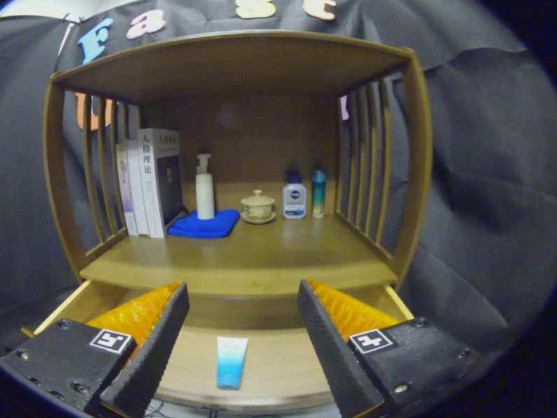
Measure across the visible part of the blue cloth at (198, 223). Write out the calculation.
Actual size ≈ 14.4 cm
Opposite edges: (172, 224), (234, 223)
Size in the image = √((234 - 172)² + (224 - 223)²) = 62 px
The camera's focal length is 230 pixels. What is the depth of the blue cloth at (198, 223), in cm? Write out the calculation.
Distance = focal length · actual size / size in the image = 230 · 14.4 / 62 = 53.4 cm
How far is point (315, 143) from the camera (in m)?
0.565
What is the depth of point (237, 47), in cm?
24.3
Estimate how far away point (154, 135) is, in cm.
42.8
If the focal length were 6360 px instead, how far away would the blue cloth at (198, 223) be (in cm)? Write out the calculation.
Distance = focal length · actual size / size in the image = 6360 · 14.4 / 62 = 1477.2 cm
